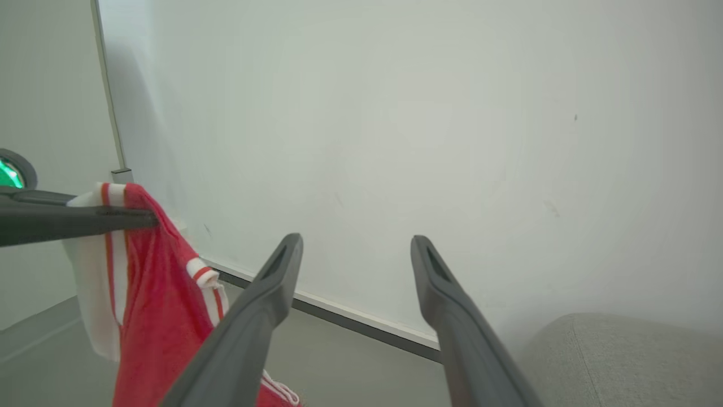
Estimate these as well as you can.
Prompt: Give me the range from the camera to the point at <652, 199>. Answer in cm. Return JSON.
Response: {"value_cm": 42}

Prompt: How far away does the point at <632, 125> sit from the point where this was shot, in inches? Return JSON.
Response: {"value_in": 16}

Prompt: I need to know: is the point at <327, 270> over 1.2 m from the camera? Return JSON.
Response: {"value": false}

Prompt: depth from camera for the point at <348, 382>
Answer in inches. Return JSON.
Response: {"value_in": 25}

